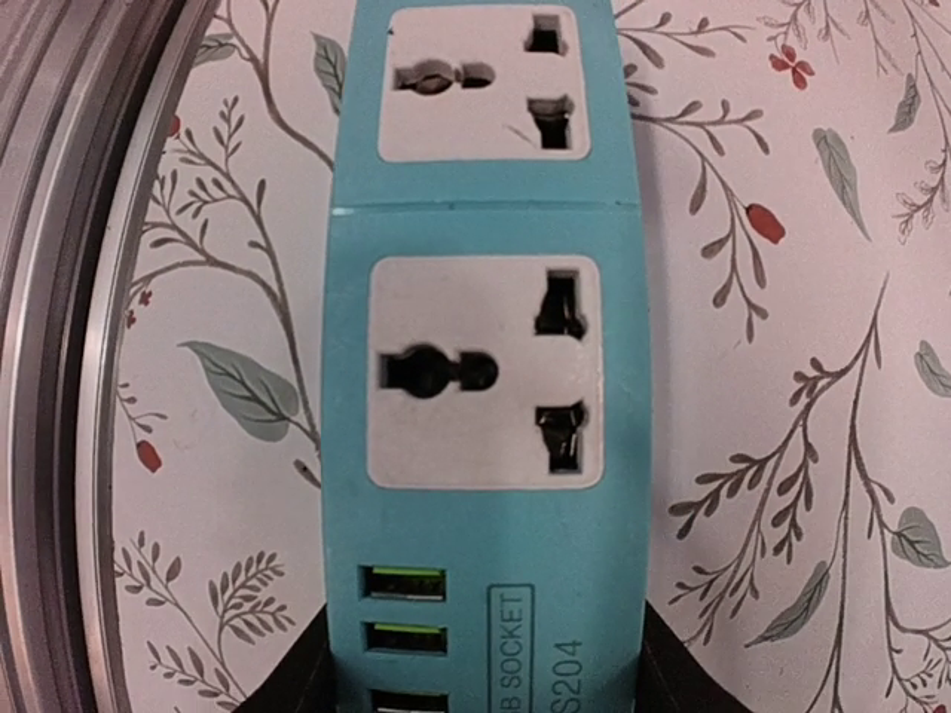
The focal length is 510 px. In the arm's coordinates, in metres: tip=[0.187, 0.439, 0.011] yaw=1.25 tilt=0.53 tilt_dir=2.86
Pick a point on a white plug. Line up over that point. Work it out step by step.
White plug: at (483, 82)
Going straight down, the gripper lands at: (483, 614)
Offset right in the picture: about 0.003 m
Offset up in the picture: about 0.099 m
Picture right, in the arm's axes = (cos(yaw), sin(yaw)) = (cos(1.25), sin(1.25)) = (0.315, 0.949)
Picture up, in the arm's axes = (-sin(yaw), cos(yaw)) = (-0.949, 0.315)
Move = offset right * picture right + offset up * picture up = 0.003 * (0.315, 0.949) + 0.099 * (-0.949, 0.315) = (-0.093, 0.034) m
New position = tip + move = (0.187, 0.439) + (-0.093, 0.034) = (0.094, 0.473) m
Length of the move = sqrt((-0.093)^2 + 0.034^2) = 0.099 m
Lined up already (within 0.02 m)? 0.099 >= 0.02, so no
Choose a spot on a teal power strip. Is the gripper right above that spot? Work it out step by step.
Teal power strip: at (486, 334)
Going straight down, the gripper lands at: (483, 614)
Offset right in the picture: about 0.002 m
Offset up in the picture: about 0.052 m
Picture right, in the arm's axes = (cos(yaw), sin(yaw)) = (cos(1.25), sin(1.25)) = (0.315, 0.949)
Picture up, in the arm's axes = (-sin(yaw), cos(yaw)) = (-0.949, 0.315)
Move = offset right * picture right + offset up * picture up = 0.002 * (0.315, 0.949) + 0.052 * (-0.949, 0.315) = (-0.049, 0.018) m
New position = tip + move = (0.187, 0.439) + (-0.049, 0.018) = (0.138, 0.457) m
Length of the move = sqrt((-0.049)^2 + 0.018^2) = 0.052 m
Lined up (within 0.02 m)? 0.052 >= 0.02, so no
